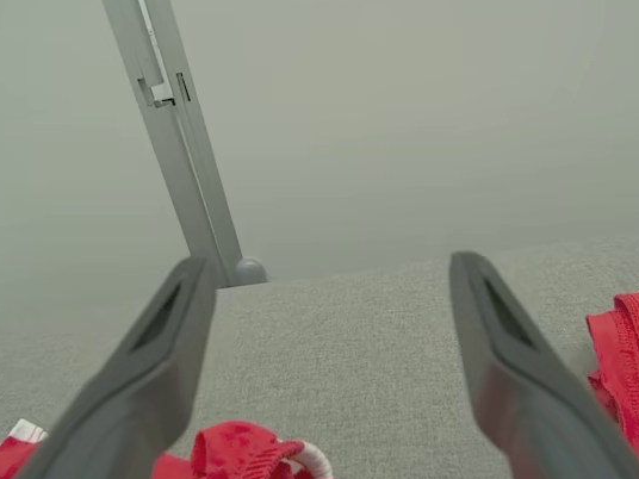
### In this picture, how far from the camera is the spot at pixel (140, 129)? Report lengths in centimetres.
74.0 centimetres

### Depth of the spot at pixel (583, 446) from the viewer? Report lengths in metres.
0.070 metres

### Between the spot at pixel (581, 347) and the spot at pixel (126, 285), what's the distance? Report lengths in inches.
26.1 inches

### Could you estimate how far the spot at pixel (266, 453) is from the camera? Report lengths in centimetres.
22.8 centimetres

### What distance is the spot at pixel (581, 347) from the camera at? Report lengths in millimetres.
342 millimetres

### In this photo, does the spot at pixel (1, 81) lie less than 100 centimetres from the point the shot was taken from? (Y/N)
Y

